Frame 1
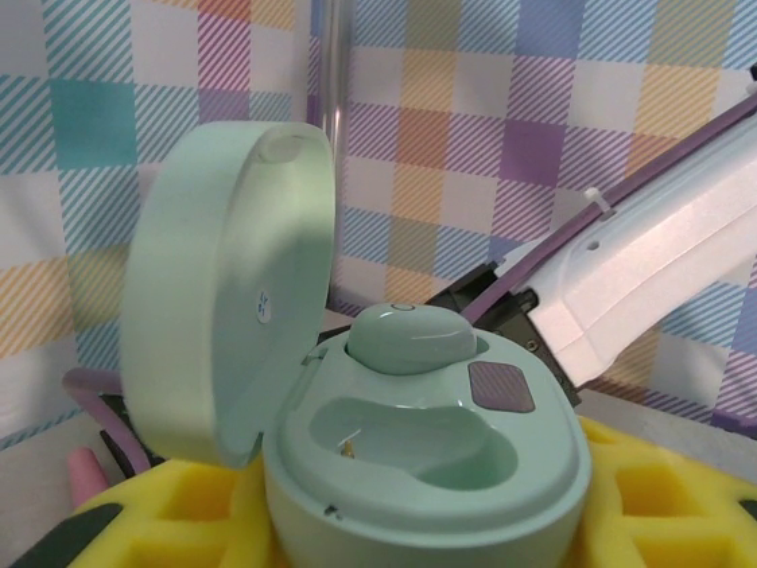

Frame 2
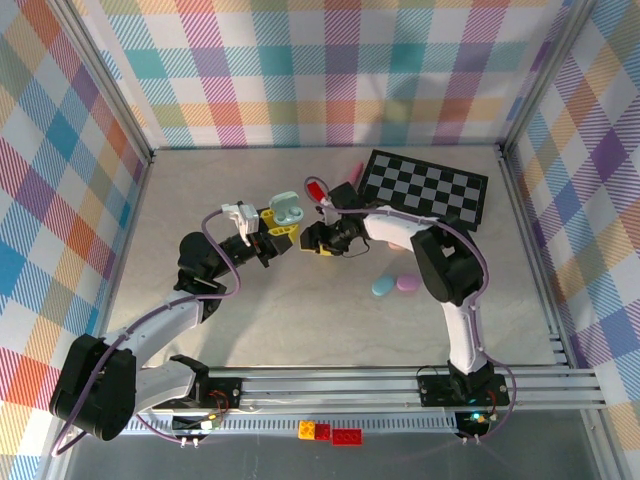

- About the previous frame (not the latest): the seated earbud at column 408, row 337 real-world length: 0.021 meters
